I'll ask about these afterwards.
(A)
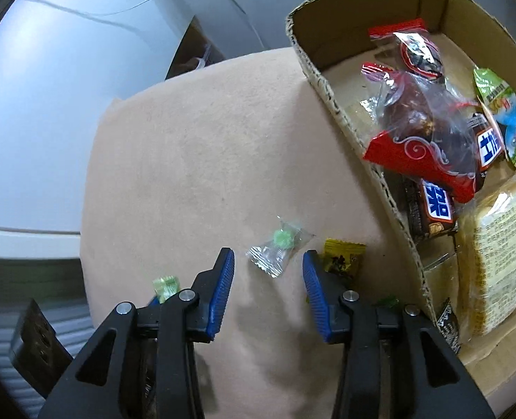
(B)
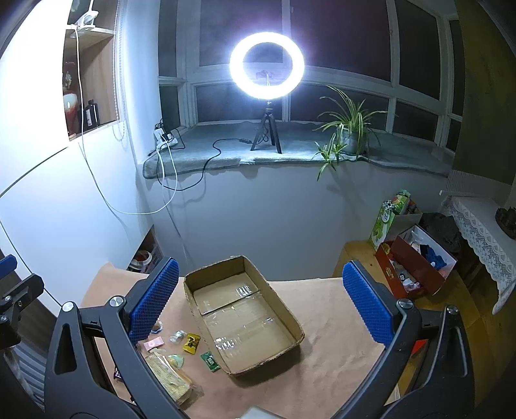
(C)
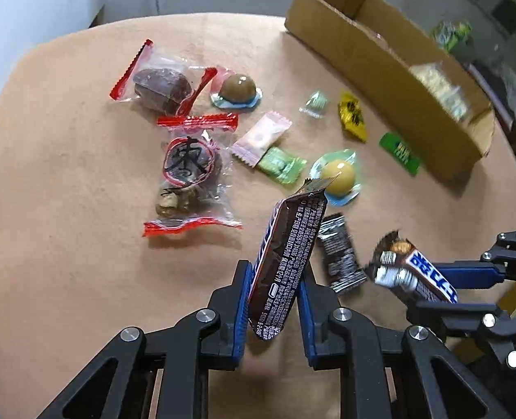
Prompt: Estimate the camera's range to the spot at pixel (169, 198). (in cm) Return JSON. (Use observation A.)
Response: {"answer_cm": 18.2}

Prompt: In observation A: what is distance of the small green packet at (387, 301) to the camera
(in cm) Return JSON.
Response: {"answer_cm": 10.9}

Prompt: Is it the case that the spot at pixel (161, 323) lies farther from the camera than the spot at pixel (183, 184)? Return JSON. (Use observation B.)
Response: {"answer": false}

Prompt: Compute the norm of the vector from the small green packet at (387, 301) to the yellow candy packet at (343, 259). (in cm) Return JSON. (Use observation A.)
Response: {"answer_cm": 4.4}

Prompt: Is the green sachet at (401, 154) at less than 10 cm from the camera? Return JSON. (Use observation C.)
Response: {"answer": false}

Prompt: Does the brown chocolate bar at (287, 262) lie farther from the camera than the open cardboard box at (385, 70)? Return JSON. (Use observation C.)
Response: {"answer": false}

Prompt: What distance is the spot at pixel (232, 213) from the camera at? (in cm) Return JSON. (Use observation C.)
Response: {"answer_cm": 16.3}

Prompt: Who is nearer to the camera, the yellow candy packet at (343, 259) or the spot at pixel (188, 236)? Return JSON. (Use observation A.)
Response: {"answer": "yellow candy packet at (343, 259)"}

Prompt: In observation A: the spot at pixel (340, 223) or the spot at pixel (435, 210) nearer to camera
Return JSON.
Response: {"answer": "spot at pixel (435, 210)"}

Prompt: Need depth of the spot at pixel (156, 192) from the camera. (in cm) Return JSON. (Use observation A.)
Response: {"answer_cm": 19.0}

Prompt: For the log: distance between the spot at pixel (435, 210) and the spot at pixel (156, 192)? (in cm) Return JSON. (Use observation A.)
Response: {"answer_cm": 21.8}

